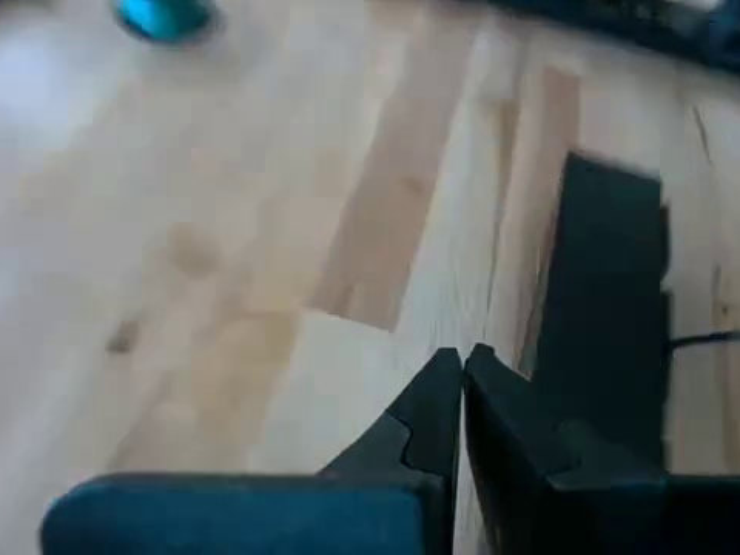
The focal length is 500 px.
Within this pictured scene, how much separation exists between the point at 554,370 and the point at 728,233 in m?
0.180

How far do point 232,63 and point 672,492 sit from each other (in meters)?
0.359

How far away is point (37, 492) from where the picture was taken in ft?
0.635

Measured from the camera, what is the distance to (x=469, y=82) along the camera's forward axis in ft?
1.142

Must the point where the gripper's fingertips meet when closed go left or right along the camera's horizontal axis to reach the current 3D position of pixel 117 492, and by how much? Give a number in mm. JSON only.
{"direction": "left", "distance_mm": 38}

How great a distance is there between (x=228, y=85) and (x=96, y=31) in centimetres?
9.8

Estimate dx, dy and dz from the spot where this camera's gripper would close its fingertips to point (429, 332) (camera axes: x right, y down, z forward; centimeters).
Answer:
(0.9, 0.7, 13.4)

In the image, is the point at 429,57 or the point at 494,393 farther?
the point at 429,57

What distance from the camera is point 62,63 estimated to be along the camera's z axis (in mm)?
322

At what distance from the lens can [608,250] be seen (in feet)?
0.813

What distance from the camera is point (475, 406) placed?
8.6 cm

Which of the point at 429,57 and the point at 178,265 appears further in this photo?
the point at 429,57

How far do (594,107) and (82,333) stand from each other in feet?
1.128

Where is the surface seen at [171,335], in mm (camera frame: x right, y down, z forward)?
(-88, 26, 231)

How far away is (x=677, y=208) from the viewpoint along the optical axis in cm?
29.9

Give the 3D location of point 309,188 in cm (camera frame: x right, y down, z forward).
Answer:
(-3.3, -5.0, 28.5)

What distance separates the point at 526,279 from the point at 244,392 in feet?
0.500

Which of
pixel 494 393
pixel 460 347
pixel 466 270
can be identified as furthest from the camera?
pixel 466 270

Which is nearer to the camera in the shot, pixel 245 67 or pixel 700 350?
pixel 700 350

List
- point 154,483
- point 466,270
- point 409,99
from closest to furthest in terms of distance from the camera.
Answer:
point 154,483
point 466,270
point 409,99

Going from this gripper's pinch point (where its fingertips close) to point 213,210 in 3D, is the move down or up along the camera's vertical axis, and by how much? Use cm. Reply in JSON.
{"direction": "up", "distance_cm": 5.5}

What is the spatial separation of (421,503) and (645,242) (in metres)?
0.265

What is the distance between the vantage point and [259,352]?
0.230 m

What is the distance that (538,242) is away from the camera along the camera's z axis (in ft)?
0.910

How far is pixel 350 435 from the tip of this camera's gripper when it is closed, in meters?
0.119

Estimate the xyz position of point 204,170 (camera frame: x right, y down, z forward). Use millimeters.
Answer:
(-91, -59, 285)

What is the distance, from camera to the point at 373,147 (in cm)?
30.6
